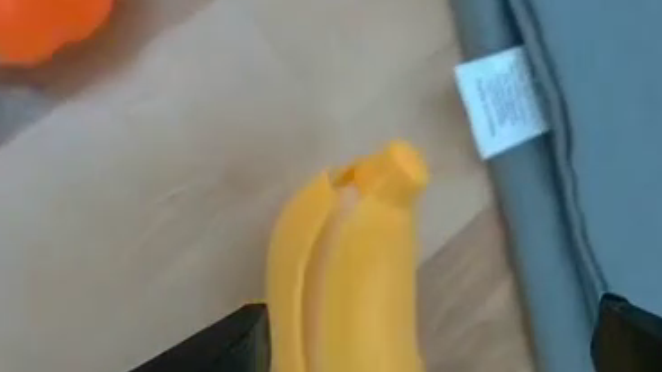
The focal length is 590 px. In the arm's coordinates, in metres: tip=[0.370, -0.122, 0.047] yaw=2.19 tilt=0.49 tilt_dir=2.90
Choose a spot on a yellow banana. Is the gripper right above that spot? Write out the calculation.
Yellow banana: pixel (360, 365)
Spot straight below the gripper: (392, 311)
Error right in the image ~ -0.007 m
Error up in the image ~ -0.011 m
Image right, in the arm's axes = (cos(yaw), sin(yaw)) = (cos(2.19), sin(2.19)) = (-0.580, 0.814)
Image up, in the arm's axes = (-sin(yaw), cos(yaw)) = (-0.814, -0.580)
Move = error right * image right + error up * image up = -0.007 * (-0.580, 0.814) + (-0.011) * (-0.814, -0.580) = (0.013, 0.001) m
Goal = tip + move = (0.370, -0.122) + (0.013, 0.001) = (0.383, -0.121) m
Length of the move = sqrt(0.013**2 + 0.001**2) = 0.013 m
Lined up (within 0.02 m)? 0.013 < 0.02, so yes
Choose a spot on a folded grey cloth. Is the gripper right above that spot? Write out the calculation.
Folded grey cloth: pixel (657, 166)
Spot straight below the gripper: (392, 311)
Error right in the image ~ 0.097 m
Error up in the image ~ 0.034 m
Image right, in the arm's axes = (cos(yaw), sin(yaw)) = (cos(2.19), sin(2.19)) = (-0.580, 0.814)
Image up, in the arm's axes = (-sin(yaw), cos(yaw)) = (-0.814, -0.580)
Move = error right * image right + error up * image up = 0.097 * (-0.580, 0.814) + 0.034 * (-0.814, -0.580) = (-0.084, 0.059) m
Goal = tip + move = (0.370, -0.122) + (-0.084, 0.059) = (0.286, -0.063) m
Length of the move = sqrt((-0.084)**2 + 0.059**2) = 0.103 m
Lined up (within 0.02 m)? 0.103 >= 0.02, so no
